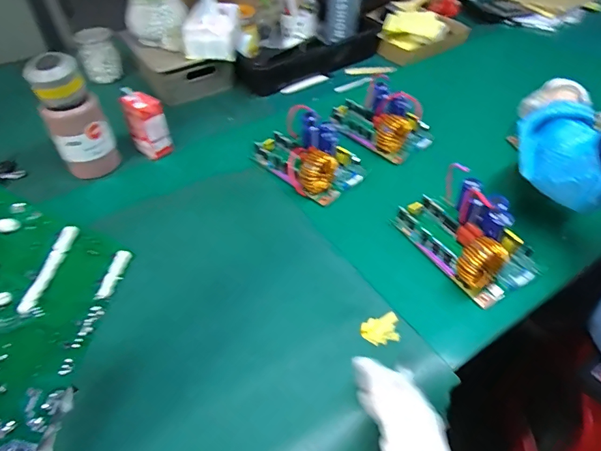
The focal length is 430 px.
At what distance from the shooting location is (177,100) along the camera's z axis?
890 millimetres

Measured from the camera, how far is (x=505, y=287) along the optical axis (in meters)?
0.595

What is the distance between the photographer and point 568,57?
1.076 m

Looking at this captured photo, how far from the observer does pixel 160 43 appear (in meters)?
0.899

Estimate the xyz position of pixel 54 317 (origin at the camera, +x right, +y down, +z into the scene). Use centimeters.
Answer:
(-21.1, 7.9, 37.2)

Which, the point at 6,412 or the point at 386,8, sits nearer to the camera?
the point at 6,412

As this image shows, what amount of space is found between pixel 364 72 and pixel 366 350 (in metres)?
0.690

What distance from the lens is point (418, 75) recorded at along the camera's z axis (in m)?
0.998

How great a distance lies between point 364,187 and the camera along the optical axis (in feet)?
2.411

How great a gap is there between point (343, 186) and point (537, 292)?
327mm

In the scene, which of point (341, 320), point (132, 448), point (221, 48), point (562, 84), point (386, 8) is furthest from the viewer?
point (386, 8)

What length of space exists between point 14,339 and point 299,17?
37.27 inches

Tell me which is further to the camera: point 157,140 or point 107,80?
point 107,80

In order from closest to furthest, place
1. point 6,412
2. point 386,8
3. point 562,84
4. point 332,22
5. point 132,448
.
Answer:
1. point 6,412
2. point 132,448
3. point 562,84
4. point 332,22
5. point 386,8

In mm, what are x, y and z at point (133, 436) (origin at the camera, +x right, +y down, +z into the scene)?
(-178, 226, 464)

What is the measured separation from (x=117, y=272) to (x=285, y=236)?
28.6 cm

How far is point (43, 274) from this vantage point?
0.369m

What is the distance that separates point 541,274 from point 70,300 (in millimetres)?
574

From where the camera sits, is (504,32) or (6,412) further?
(504,32)

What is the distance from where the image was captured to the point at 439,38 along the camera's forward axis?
104.5 centimetres

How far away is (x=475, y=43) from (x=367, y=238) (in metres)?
0.742

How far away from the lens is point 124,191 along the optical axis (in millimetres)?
746

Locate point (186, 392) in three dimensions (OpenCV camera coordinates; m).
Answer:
(-0.132, 0.193, 0.502)
